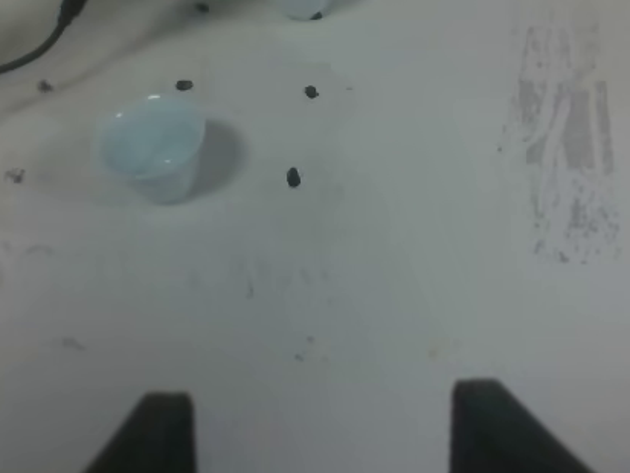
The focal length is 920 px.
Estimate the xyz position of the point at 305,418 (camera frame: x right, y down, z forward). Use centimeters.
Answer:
(-0.4, 7.9, 40.1)

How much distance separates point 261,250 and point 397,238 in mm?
68

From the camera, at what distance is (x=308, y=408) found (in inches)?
15.92

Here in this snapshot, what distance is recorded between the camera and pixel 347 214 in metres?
0.468

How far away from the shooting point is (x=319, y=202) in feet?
1.560

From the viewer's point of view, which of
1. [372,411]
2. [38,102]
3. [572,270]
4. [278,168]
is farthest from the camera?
[38,102]

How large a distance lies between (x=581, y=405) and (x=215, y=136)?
0.795 feet

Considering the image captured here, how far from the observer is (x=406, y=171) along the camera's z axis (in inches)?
18.96

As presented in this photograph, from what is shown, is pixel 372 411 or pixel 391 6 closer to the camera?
pixel 372 411

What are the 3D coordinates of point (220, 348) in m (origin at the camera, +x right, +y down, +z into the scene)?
(-0.044, 0.052, 0.428)

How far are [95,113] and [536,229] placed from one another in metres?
0.262

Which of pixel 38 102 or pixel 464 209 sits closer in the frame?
pixel 464 209

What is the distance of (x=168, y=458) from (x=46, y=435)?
1.101 ft

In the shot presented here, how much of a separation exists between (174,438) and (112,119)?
1.259 feet

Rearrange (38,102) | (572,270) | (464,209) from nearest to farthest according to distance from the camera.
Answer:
(572,270) < (464,209) < (38,102)

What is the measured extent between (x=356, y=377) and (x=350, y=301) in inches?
1.60

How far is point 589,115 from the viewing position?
491 mm

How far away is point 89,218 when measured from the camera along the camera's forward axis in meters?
0.488

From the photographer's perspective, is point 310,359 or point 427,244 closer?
point 310,359

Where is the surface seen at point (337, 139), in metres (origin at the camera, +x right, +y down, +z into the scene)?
(0.013, -0.053, 0.502)

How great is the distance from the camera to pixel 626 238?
440 mm

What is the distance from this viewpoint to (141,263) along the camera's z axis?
1.525 ft

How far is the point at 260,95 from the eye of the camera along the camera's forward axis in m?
0.532
